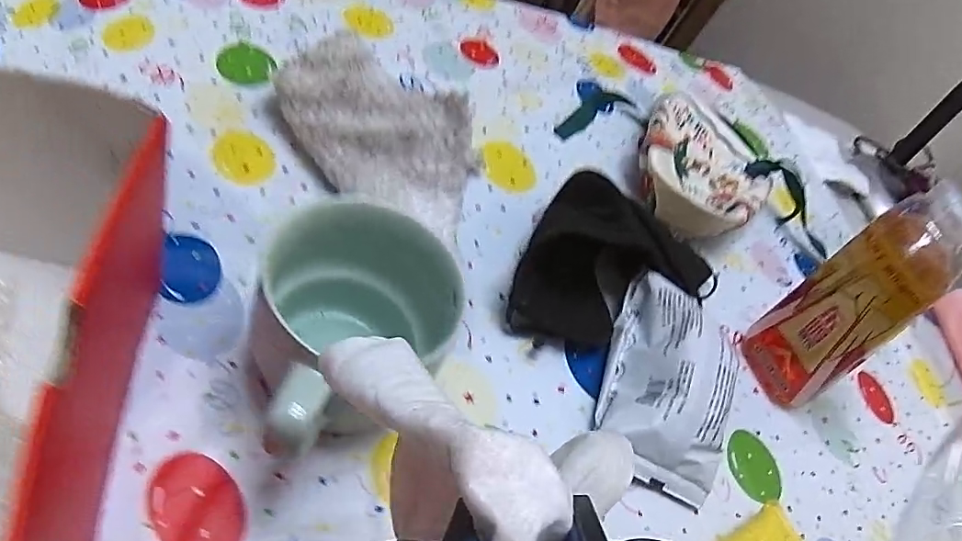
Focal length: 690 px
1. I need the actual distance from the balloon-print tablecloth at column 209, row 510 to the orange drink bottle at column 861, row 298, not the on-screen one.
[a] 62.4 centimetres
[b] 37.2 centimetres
b
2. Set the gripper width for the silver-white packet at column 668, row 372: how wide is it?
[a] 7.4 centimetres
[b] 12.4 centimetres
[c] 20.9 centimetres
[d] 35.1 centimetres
a
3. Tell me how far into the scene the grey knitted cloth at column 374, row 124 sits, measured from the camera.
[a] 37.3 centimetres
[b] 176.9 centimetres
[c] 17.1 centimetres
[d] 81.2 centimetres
a
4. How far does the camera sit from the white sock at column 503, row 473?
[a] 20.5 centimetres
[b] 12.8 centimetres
b
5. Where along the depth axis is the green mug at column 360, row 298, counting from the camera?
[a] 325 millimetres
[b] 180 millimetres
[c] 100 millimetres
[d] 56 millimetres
a
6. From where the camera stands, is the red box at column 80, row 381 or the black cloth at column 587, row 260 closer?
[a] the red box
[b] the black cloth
a
